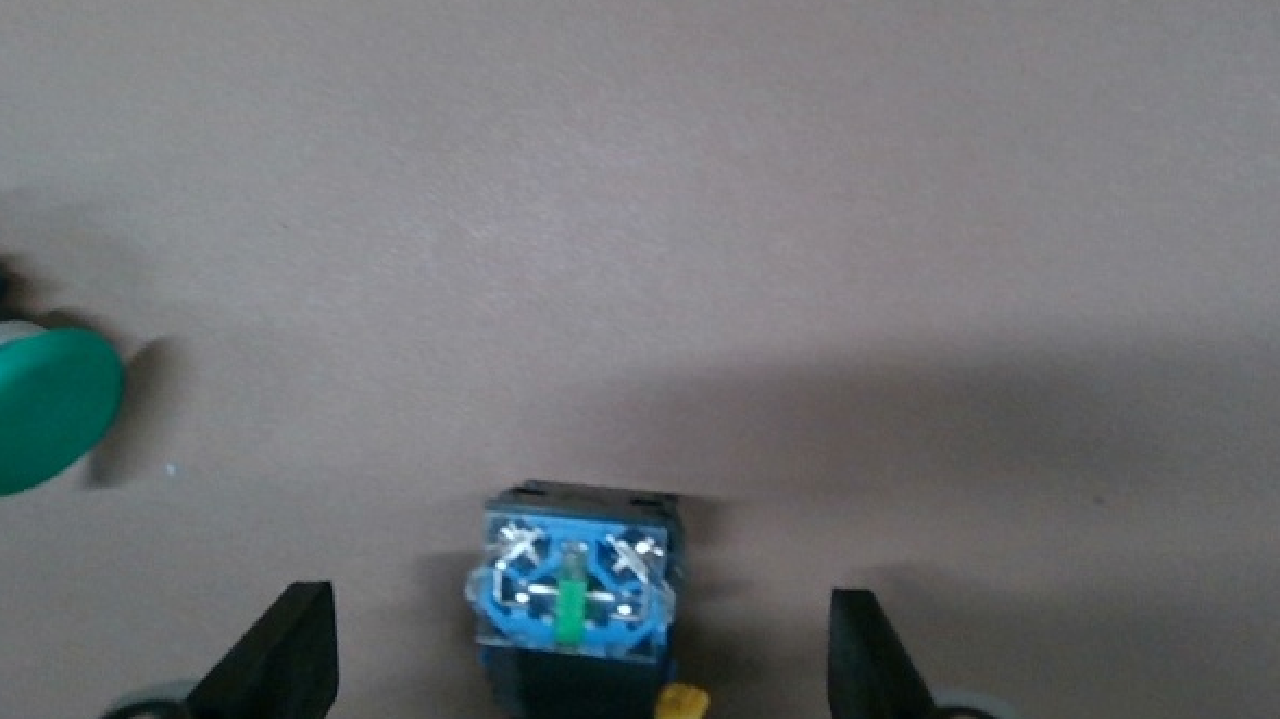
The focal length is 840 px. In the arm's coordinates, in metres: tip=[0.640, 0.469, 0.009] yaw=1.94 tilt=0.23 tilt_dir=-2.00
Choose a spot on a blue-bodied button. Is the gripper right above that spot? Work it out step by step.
Blue-bodied button: at (576, 591)
Going straight down, the gripper lands at: (591, 607)
Offset right in the picture ≈ 0.003 m
Offset up in the picture ≈ 0.010 m
Picture right, in the arm's axes = (cos(yaw), sin(yaw)) = (cos(1.94), sin(1.94)) = (-0.361, 0.933)
Picture up, in the arm's axes = (-sin(yaw), cos(yaw)) = (-0.933, -0.361)
Move = offset right × picture right + offset up × picture up = 0.003 × (-0.361, 0.933) + 0.010 × (-0.933, -0.361) = (-0.010, -0.001) m
Target = tip + move = (0.640, 0.469) + (-0.010, -0.001) = (0.630, 0.468) m
Distance to move = √((-0.010)² + (-0.001)²) = 0.010 m
Lined up (within 0.02 m)? 0.010 < 0.02, so yes
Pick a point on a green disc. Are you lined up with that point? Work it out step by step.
Green disc: at (22, 407)
Going straight down, the gripper lands at: (591, 607)
Offset right in the picture ≈ -0.109 m
Offset up in the picture ≈ 0.040 m
Picture right, in the arm's axes = (cos(yaw), sin(yaw)) = (cos(1.94), sin(1.94)) = (-0.361, 0.933)
Picture up, in the arm's axes = (-sin(yaw), cos(yaw)) = (-0.933, -0.361)
Move = offset right × picture right + offset up × picture up = -0.109 × (-0.361, 0.933) + 0.040 × (-0.933, -0.361) = (0.002, -0.116) m
Target = tip + move = (0.640, 0.469) + (0.002, -0.116) = (0.642, 0.353) m
Distance to move = √(0.002² + (-0.116)²) = 0.116 m
Lined up (within 0.02 m)? 0.116 ≥ 0.02, so no
